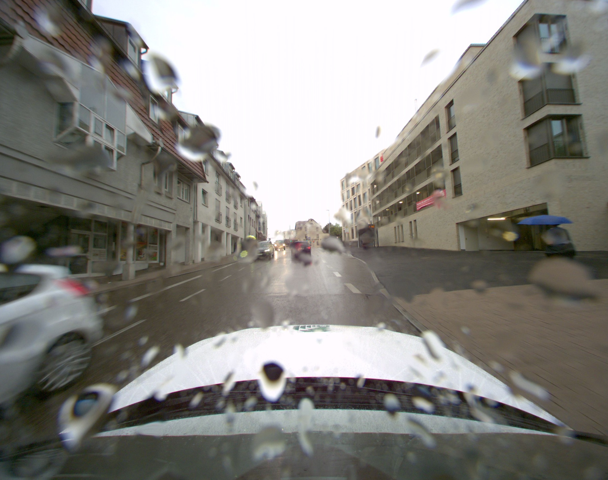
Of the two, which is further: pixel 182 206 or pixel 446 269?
pixel 182 206

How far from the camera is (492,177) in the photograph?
50.5 ft

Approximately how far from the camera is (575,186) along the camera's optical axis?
457 inches

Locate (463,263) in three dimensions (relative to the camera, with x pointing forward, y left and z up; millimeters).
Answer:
(10833, -7386, -1152)

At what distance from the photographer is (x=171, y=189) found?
13.8m

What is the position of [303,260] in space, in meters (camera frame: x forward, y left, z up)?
(16.67, 0.36, -1.56)

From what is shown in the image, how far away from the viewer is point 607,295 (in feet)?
15.2

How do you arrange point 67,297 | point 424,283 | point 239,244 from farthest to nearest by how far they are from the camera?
point 239,244, point 424,283, point 67,297

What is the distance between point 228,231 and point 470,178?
23.1 meters

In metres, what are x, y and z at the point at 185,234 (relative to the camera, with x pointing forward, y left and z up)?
(16.22, 8.76, 0.29)

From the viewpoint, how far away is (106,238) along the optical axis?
11.8 metres

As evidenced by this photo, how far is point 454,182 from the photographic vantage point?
19.3 metres

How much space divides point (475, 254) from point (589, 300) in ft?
32.4

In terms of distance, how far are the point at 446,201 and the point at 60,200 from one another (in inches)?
954

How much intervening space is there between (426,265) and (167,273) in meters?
13.3

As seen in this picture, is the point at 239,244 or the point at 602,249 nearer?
the point at 602,249

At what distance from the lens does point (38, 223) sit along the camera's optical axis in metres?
9.34

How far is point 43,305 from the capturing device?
2.29 metres

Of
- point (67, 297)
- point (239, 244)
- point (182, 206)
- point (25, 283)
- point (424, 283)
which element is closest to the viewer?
point (25, 283)

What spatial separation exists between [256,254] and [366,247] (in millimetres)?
16240

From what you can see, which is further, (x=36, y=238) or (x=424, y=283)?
(x=36, y=238)

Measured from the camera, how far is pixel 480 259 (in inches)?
451

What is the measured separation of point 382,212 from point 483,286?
3360 centimetres
